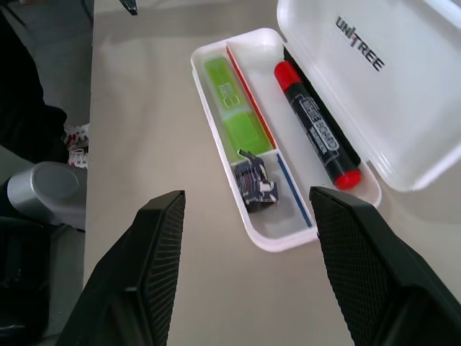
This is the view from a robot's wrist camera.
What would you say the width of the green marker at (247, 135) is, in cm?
Approximately 2.3 cm

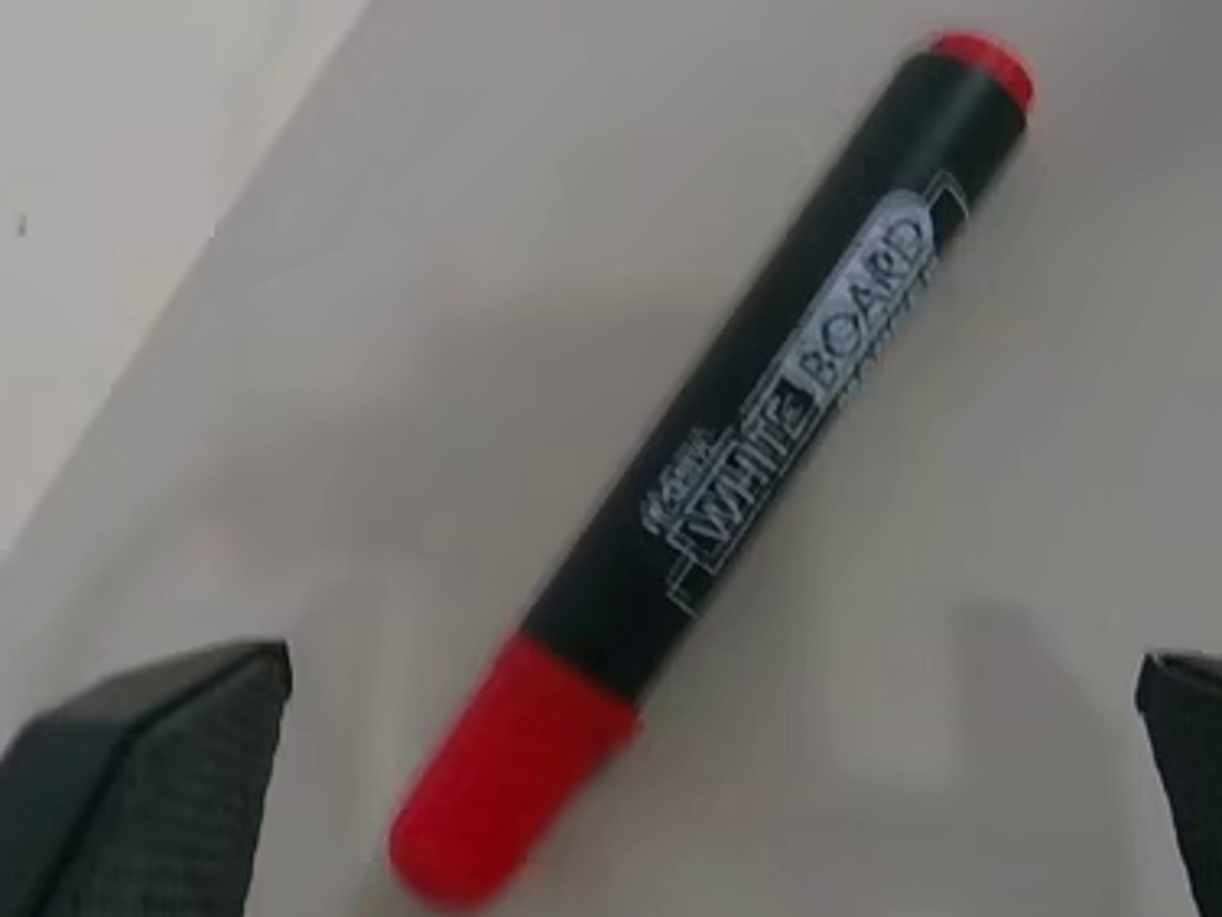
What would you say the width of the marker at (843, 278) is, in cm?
Approximately 1.8 cm

